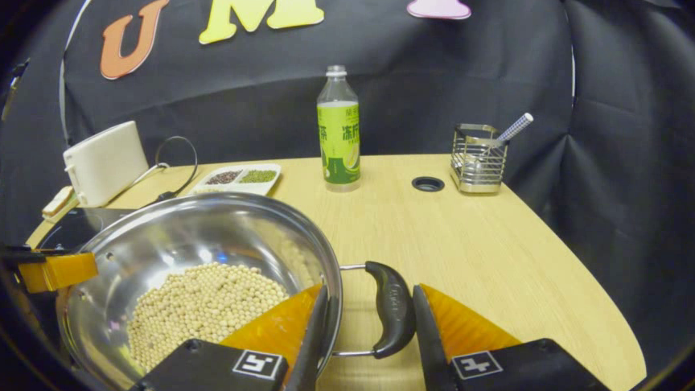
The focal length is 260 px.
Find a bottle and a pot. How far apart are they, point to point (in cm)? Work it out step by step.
Bottle: at (338, 100), depth ≈ 34.3 cm
Pot: at (234, 228), depth ≈ 22.9 cm
Offset in the image plane ≈ 20.9 cm
Depth offset = 34.3 - 22.9 = 11.4 cm
Straight-line distance = sqrt(offset in the image plane^2 + depth offset^2) = sqrt(20.9^2 + 11.4^2) = 23.8 cm
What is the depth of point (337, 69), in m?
0.33
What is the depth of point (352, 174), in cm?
40.0
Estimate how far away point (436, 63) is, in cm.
55.7
